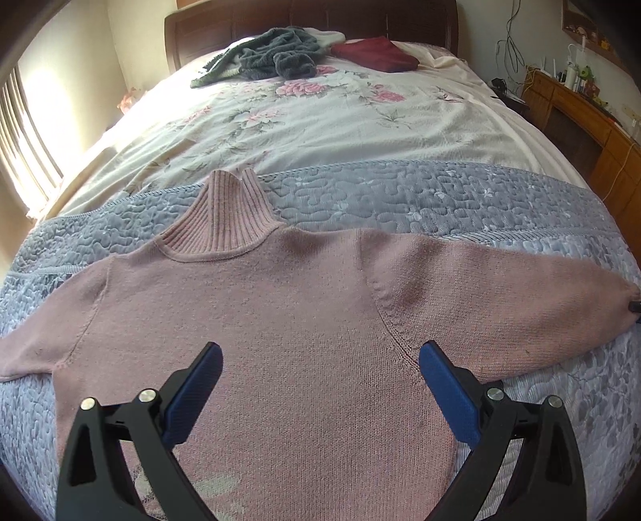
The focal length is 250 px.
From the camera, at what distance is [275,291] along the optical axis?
236 millimetres

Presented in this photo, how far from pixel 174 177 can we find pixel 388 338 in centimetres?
42.6

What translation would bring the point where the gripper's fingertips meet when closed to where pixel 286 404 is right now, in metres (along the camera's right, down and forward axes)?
(-0.027, 0.069, 0.043)

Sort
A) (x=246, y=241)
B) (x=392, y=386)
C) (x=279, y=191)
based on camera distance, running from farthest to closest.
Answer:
(x=279, y=191) → (x=246, y=241) → (x=392, y=386)

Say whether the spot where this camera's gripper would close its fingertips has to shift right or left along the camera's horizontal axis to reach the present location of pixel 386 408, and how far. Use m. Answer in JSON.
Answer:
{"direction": "right", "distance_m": 0.051}

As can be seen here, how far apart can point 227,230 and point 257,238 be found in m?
0.049

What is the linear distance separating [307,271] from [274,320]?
2.40 inches

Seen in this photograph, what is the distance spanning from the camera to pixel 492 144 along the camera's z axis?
0.369m

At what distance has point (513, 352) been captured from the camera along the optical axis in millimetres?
161

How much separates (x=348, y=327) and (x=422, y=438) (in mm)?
115

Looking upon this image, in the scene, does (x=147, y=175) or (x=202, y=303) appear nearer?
(x=202, y=303)

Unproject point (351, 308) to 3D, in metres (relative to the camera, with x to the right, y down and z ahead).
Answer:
(0.027, 0.032, 0.216)

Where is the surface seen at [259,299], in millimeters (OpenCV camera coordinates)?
(-59, 26, 231)

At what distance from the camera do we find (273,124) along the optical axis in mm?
459

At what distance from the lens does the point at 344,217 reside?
0.294 metres

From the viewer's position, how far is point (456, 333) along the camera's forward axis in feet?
0.613

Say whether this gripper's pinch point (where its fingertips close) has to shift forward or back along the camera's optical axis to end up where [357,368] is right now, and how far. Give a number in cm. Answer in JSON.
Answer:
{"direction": "forward", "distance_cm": 5.5}

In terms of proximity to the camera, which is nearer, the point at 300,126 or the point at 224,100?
the point at 300,126

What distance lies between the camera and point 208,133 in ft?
1.523

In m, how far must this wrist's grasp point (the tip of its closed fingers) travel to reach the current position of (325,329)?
0.079

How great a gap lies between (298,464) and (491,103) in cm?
107.8

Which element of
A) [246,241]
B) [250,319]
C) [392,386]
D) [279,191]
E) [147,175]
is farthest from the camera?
[147,175]

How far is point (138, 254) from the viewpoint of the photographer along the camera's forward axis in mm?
262

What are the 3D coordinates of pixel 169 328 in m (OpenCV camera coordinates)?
(-0.155, 0.058, 0.214)

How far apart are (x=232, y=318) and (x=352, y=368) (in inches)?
4.66

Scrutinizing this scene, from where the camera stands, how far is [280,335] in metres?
0.208
